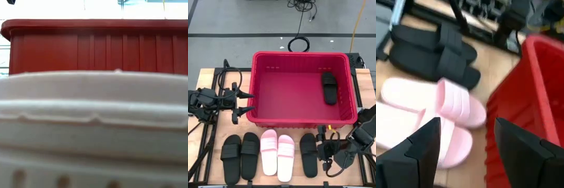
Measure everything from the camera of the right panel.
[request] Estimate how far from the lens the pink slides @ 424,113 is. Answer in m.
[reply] 0.351 m
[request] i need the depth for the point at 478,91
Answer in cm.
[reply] 49.8 cm
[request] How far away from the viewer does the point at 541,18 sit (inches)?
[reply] 94.6 in
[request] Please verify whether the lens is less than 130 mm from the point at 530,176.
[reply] Yes
